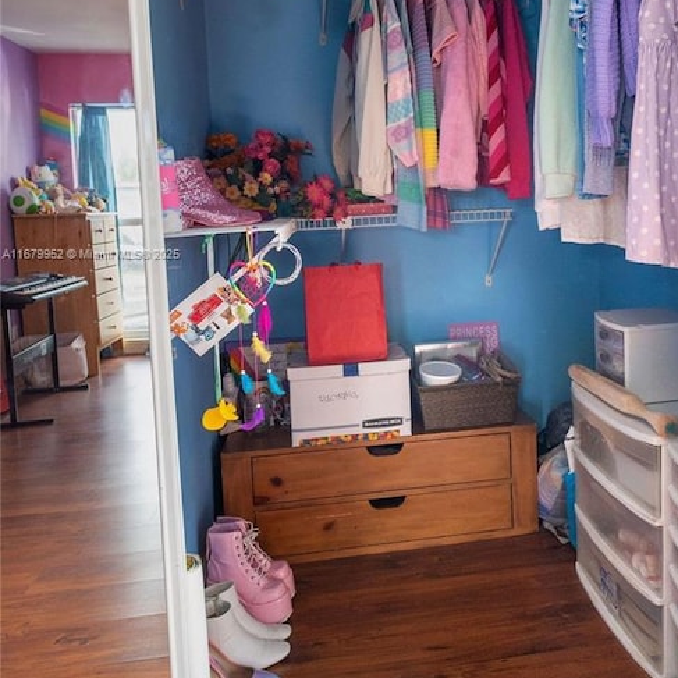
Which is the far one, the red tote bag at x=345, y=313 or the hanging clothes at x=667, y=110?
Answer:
the red tote bag
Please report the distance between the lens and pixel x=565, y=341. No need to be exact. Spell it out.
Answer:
two hundred sixty-four centimetres
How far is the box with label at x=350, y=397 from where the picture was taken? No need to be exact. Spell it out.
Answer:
two hundred eighteen centimetres
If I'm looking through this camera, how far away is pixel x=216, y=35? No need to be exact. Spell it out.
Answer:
two hundred thirty-eight centimetres
